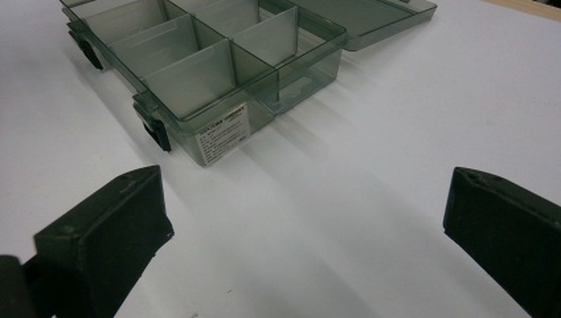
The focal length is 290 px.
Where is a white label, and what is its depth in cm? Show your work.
Position in the image: (228, 131)
Opposite edges: (201, 150), (247, 119)
Apparent size = √((247 - 201)² + (150 - 119)²) = 55 px
Real size ≈ 3.3 cm
Depth = focal length · real size / apparent size = 290 · 3.3 / 55 = 17.4 cm
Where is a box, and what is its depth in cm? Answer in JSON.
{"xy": [222, 61], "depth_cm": 19.5}
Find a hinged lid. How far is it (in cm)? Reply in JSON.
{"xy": [375, 19], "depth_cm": 28.0}
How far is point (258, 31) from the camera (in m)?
0.20
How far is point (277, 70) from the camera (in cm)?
16.6
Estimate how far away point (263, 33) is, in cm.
20.7
